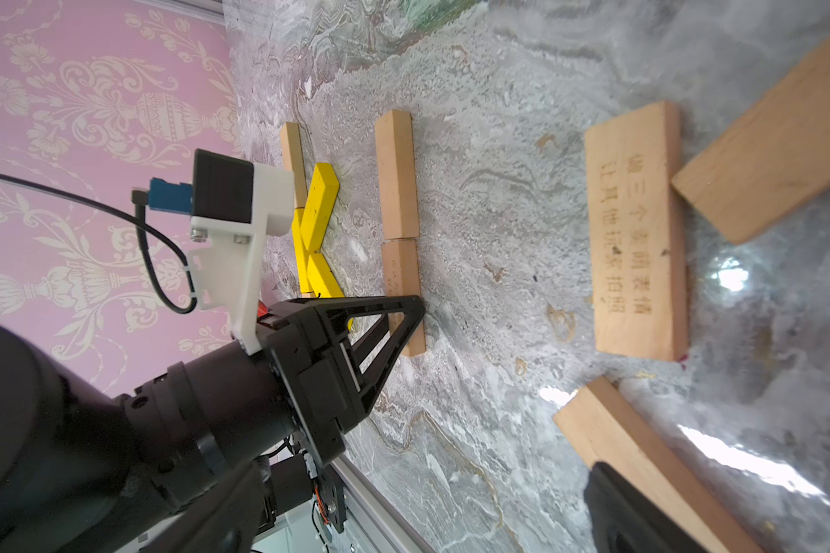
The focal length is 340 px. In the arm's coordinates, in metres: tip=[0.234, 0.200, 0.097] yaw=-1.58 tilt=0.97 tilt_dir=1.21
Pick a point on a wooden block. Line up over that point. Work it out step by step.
Wooden block: at (633, 147)
Where the gripper would land: (566, 405)
Gap right in the picture ≈ 0.018 m
Gap up in the picture ≈ 0.091 m
Picture right, in the arm's axes = (cos(yaw), sin(yaw)) = (cos(-1.58), sin(-1.58)) = (-0.009, -1.000)
Picture up, in the arm's axes = (-sin(yaw), cos(yaw)) = (1.000, -0.009)
Move = gap right × picture right + gap up × picture up = 0.018 × (-0.009, -1.000) + 0.091 × (1.000, -0.009) = (0.091, -0.019) m
Goal = tip + move = (0.234, 0.200) + (0.091, -0.019) = (0.325, 0.181) m
Distance to move = √(0.091² + (-0.019)²) = 0.093 m
Lined up before moving (within 0.02 m)? 0.093 ≥ 0.02, so no
